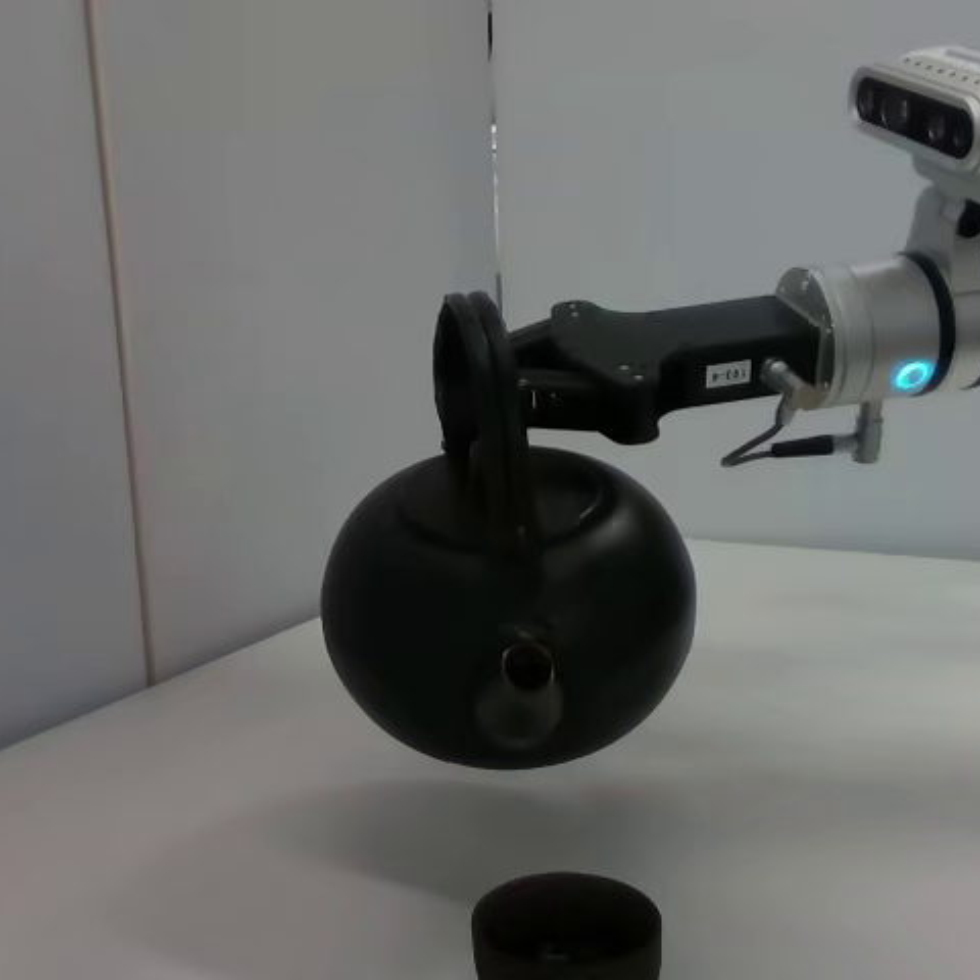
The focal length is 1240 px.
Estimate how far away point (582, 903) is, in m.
0.352
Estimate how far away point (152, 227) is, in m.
0.638
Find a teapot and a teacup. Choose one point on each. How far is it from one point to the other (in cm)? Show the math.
Teapot: at (507, 605), depth ≈ 36.7 cm
Teacup: at (566, 932), depth ≈ 35.2 cm
Difference in the image plane ≈ 9.2 cm
Depth difference = 36.7 − 35.2 = 1.5 cm
Total distance = √(difference in the image plane² + depth difference²) = √(9.2² + 1.5²) = 9.3 cm
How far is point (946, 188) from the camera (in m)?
0.428
